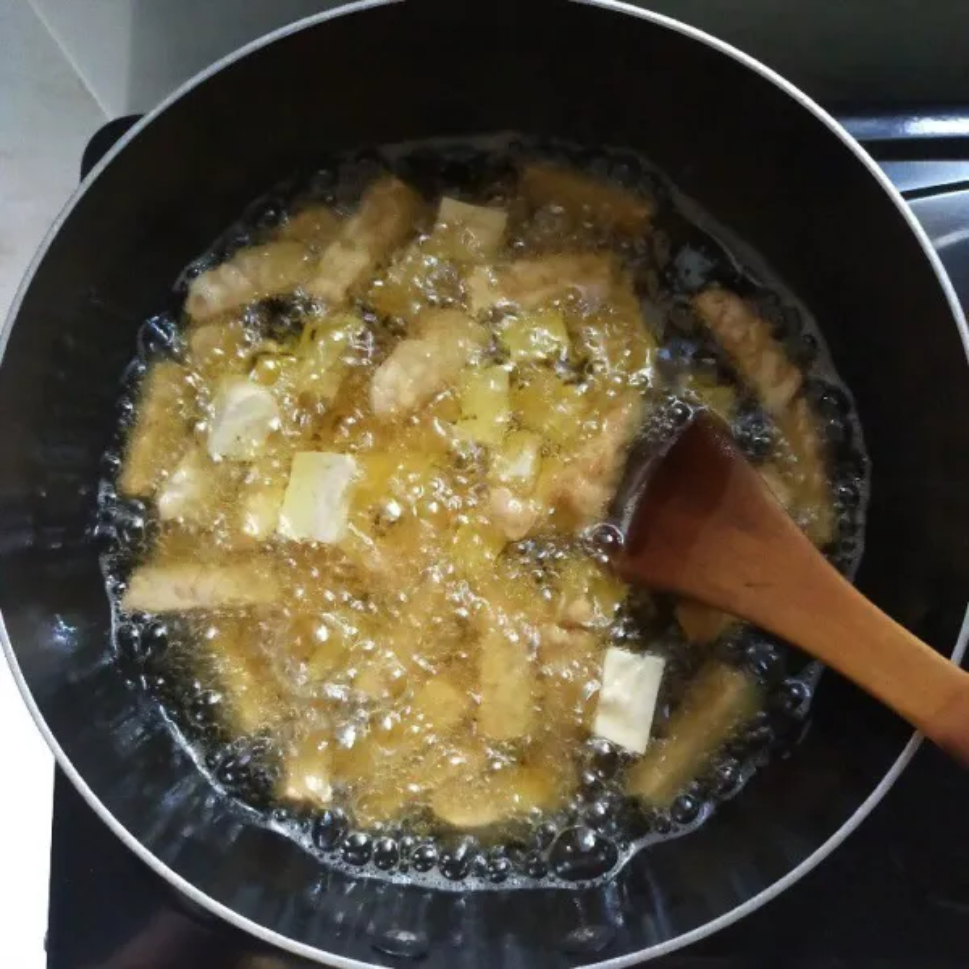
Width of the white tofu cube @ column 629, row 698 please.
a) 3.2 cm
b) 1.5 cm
b)
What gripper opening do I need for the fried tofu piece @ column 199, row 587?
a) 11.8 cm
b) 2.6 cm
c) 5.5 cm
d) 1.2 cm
d)
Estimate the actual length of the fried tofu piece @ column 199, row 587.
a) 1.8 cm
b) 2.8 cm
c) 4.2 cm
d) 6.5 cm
c)
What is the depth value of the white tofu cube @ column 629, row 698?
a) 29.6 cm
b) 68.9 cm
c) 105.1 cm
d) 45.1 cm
d)
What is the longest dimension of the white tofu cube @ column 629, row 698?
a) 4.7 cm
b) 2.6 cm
b)
